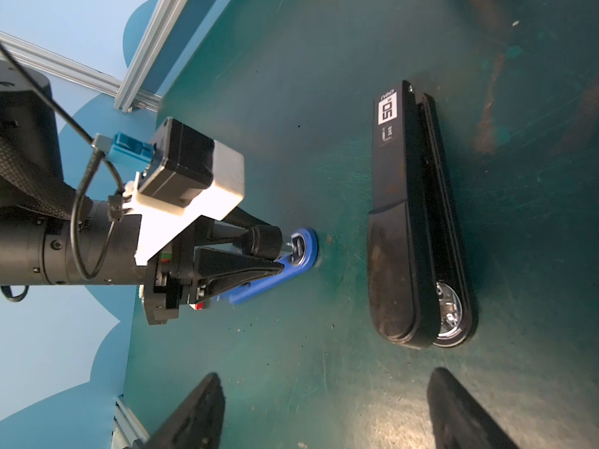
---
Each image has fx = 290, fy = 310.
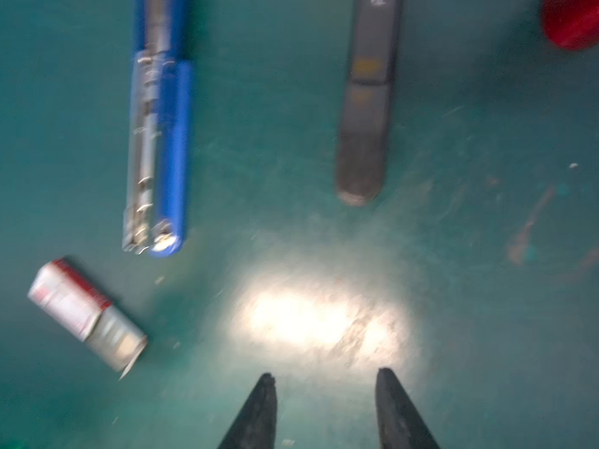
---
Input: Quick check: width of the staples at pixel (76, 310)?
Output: 0.053 meters
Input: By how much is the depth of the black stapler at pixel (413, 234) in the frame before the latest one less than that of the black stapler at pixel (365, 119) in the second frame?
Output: 0.068 meters
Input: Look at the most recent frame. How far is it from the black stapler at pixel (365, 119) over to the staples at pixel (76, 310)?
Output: 0.316 meters
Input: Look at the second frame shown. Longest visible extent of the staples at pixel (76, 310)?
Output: 0.121 meters
